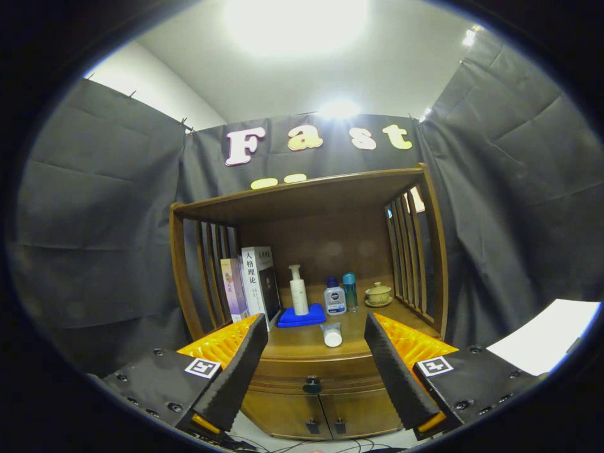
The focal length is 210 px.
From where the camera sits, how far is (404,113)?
1921mm

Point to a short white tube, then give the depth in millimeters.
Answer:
[331, 335], 357 millimeters

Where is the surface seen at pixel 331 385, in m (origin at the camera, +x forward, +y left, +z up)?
(0.303, -0.053, -0.382)

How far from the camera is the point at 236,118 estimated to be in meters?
2.423

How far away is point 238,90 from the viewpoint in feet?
6.439

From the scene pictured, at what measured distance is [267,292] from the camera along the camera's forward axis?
0.548 m

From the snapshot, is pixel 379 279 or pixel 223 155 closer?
pixel 379 279

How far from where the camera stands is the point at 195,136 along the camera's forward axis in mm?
1351

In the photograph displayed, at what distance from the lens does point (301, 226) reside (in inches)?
28.24

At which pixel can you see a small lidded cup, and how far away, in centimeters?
[377,294], 55.2 centimeters

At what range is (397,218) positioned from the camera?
547 mm

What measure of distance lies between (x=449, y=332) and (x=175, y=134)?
2.505 metres

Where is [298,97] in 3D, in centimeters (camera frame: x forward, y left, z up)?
(216.9, 8.8, 192.1)

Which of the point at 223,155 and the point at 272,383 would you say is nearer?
the point at 272,383

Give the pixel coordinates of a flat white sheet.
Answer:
(546,343)

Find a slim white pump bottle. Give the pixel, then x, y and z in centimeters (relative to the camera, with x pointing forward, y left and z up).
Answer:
(299, 290), at (58.5, 1.1, -21.9)

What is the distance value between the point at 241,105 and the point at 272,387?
3.076m

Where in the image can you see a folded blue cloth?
(294, 320)

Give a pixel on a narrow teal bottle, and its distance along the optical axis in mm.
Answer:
(350, 290), 569 mm

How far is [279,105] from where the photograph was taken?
7.476ft

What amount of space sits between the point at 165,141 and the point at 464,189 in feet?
6.610

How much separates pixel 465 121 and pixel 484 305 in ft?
4.269

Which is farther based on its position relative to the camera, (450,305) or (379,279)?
(450,305)
